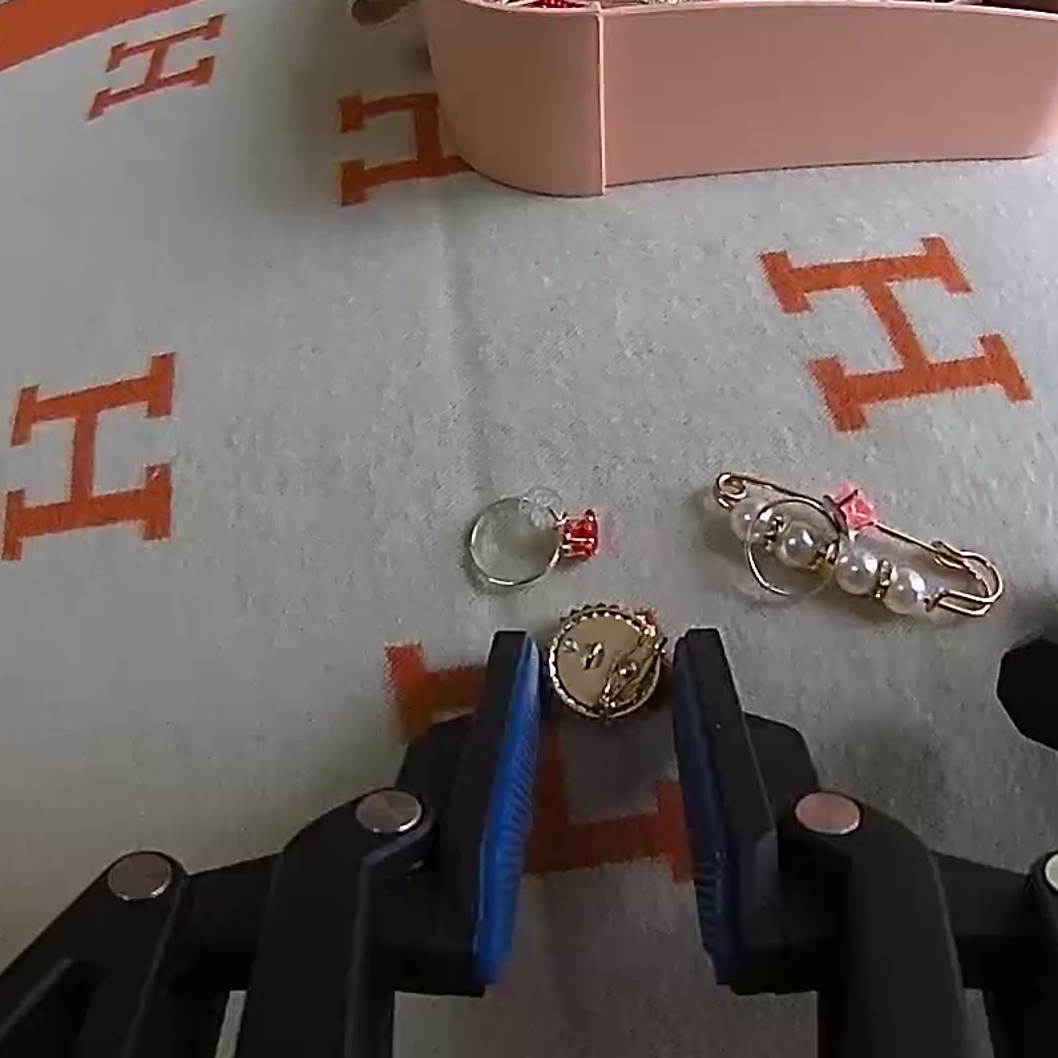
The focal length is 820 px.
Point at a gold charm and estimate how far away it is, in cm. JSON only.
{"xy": [608, 653], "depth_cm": 12.8}
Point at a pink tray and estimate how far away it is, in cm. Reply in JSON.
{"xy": [556, 101], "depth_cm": 15.4}
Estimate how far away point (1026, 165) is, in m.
0.184
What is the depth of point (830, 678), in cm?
12.7
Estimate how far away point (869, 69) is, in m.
0.155
